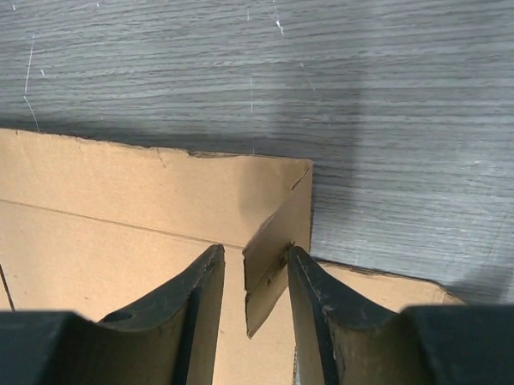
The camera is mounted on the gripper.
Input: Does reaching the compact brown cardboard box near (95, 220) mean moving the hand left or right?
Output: left
